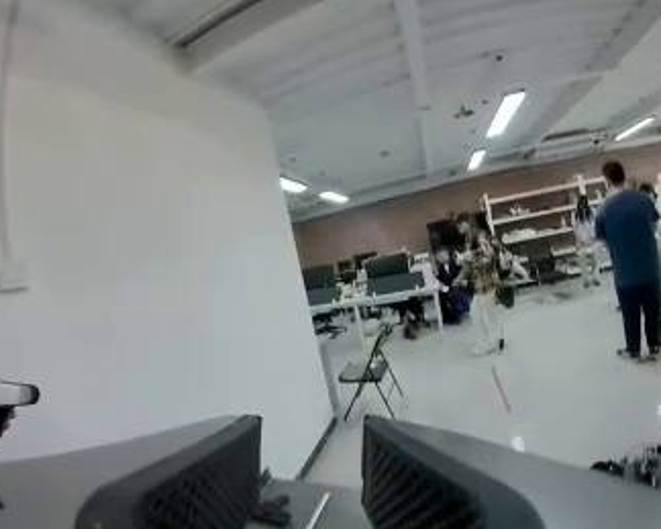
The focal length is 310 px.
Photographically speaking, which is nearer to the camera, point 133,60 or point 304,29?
point 133,60

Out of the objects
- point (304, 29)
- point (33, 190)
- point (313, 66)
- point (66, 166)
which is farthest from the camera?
point (313, 66)

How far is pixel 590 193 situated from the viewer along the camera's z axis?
4711 millimetres

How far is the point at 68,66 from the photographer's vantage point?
34.05 inches

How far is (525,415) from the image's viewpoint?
2.039 m

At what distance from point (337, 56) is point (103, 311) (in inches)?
88.94

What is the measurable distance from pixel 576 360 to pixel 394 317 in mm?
3281

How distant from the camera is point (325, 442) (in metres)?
2.328

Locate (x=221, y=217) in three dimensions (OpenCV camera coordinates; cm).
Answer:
(-62.7, -27.3, 169.9)

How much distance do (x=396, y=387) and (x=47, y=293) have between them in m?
3.090

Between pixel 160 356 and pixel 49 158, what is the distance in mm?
864

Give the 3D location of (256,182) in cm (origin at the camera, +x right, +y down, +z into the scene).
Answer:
(-53.3, -59.2, 214.2)

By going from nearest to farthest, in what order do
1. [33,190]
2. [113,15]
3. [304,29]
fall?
[33,190] < [113,15] < [304,29]

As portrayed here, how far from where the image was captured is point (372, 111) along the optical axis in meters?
3.134

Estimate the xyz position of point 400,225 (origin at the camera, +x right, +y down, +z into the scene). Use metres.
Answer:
(1.179, -0.649, 5.090)

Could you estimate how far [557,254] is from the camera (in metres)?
5.067

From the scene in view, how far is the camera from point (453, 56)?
7.475ft

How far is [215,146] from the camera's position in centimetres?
175.0

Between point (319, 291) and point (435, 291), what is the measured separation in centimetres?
169.0

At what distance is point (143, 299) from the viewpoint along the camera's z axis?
1.110 m

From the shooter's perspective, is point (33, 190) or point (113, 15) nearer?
point (33, 190)

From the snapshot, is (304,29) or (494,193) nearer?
(304,29)

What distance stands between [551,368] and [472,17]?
3.085 meters
